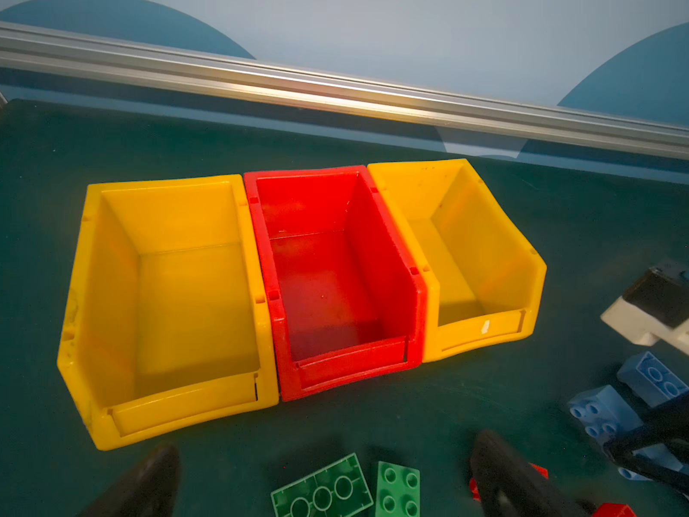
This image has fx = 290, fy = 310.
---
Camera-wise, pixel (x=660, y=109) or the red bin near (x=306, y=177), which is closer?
red bin near (x=306, y=177)
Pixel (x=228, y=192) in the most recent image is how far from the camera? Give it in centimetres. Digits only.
25.5
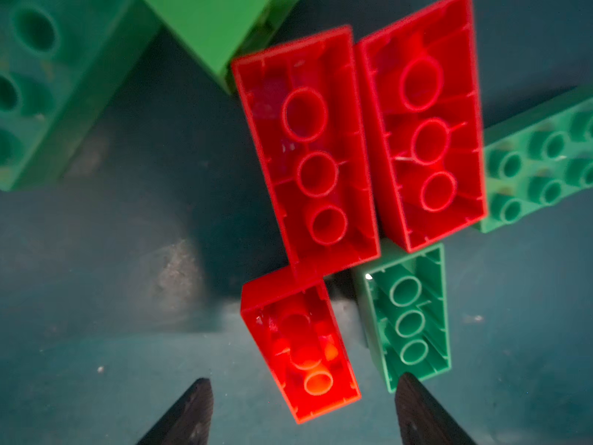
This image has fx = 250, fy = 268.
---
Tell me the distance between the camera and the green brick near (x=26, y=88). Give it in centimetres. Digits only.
6.3
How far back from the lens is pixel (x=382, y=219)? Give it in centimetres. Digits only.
9.6
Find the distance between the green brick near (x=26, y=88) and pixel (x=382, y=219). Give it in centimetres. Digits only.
10.8
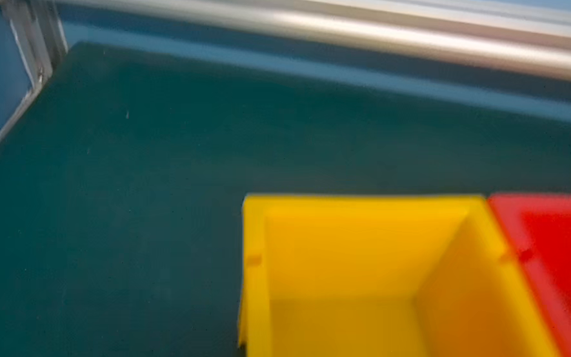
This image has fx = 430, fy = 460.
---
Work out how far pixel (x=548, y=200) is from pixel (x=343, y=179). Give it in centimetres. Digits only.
13.8
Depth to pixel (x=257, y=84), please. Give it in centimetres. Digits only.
40.6
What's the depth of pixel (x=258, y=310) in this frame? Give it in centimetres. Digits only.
17.5
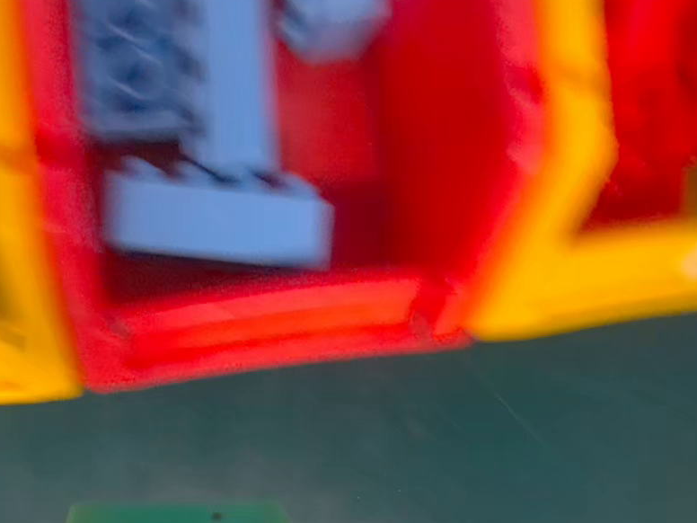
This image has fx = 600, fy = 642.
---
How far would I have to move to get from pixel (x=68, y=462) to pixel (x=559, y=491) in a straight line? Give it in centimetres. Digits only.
18.1
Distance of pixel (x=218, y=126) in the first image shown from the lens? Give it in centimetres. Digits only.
40.8
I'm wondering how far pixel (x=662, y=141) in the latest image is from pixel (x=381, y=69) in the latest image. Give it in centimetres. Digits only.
9.2
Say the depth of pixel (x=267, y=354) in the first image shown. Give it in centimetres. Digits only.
18.8
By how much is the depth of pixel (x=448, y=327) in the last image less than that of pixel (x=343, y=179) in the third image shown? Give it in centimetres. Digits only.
14.8
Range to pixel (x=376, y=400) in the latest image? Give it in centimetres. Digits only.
23.0
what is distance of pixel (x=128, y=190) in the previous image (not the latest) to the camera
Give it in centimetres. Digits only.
30.9
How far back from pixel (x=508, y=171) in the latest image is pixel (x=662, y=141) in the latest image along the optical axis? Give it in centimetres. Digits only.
7.3
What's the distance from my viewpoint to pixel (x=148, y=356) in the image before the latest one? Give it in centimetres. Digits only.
23.2
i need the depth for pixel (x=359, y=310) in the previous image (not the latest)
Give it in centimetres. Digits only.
26.7
